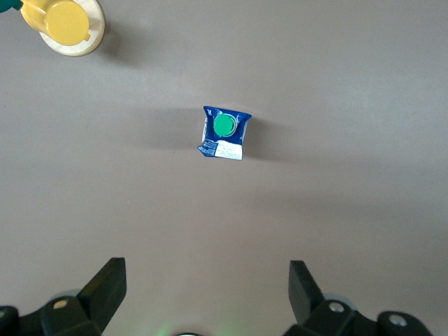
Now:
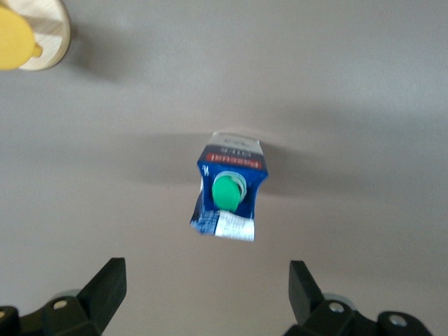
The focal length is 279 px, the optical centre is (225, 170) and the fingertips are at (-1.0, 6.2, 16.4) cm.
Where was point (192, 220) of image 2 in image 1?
[199, 146]
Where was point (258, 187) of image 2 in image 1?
[244, 124]
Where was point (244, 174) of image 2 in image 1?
[235, 116]
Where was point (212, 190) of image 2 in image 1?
[213, 124]
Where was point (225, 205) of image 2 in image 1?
[222, 133]
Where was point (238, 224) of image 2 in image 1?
[230, 149]
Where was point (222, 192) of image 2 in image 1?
[220, 124]
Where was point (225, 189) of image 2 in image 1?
[222, 122]
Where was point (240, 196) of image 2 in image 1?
[232, 128]
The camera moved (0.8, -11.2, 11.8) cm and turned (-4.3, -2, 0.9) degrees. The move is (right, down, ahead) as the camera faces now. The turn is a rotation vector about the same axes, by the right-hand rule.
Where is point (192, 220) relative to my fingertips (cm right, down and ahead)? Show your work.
Match in image 1: (199, 146)
Lens distortion: small
With the camera's turn undone = (199, 146) rotated by (4.3, 2, -0.9) degrees = (208, 125)
Parallax in y = 125 − 220 = -95 px
Pixels from centre = 125 − 170 = -45 px
Depth = (focal length × move down − pixels from centre × move ahead) / parallax = (279 × (-11.2) − (-45) × 11.8) / (-95) = (-3124.8 − (-531)) / (-95) = -2593.8 / (-95) = 27.3 cm
Right of the camera = (x − centre x) × depth / focal length = (192 − 225) × 27.3 / 279 = -3.2 cm
Down from the camera = (y − centre y) × depth / focal length = (220 − 170) × 27.3 / 279 = 4.9 cm
From the fingertips = (right, down, depth) − fingertips = (-3.2, 4.9, 27.3) − (-1.0, 6.2, 16.4) = (-2.2, -1.3, 10.9) cm
Between the fingers? no
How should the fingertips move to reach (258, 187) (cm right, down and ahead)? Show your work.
Match in image 1: (244, 124)
Lens distortion: small
With the camera's turn undone = (244, 124) rotated by (4.3, 2, -0.9) degrees = (253, 102)
Parallax in y = 102 − 187 = -85 px
Pixels from centre = 102 − 170 = -68 px
Depth = (focal length × move down − pixels from centre × move ahead) / parallax = (279 × (-11.2) − (-68) × 11.8) / (-85) = (-3124.8 − (-802.4)) / (-85) = -2322.4 / (-85) = 27.3 cm
Right of the camera = (x − centre x) × depth / focal length = (258 − 225) × 27.3 / 279 = 3.2 cm
Down from the camera = (y − centre y) × depth / focal length = (187 − 170) × 27.3 / 279 = 1.7 cm
From the fingertips = (right, down, depth) − fingertips = (3.2, 1.7, 27.3) − (-1.0, 6.2, 16.4) = (4.2, -4.5, 10.9) cm
Between the fingers? no
